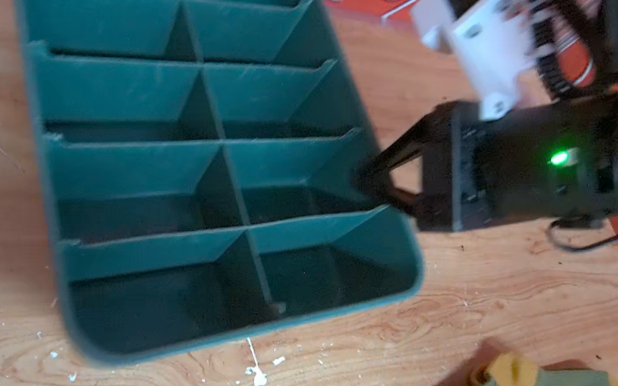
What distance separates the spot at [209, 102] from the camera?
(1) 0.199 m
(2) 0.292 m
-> 2
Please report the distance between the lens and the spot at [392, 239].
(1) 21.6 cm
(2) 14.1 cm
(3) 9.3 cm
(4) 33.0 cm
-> 4
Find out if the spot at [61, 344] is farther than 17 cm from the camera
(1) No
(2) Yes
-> 2
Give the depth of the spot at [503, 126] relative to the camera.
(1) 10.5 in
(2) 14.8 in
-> 1
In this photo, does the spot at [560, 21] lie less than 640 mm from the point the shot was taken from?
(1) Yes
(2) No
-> 1
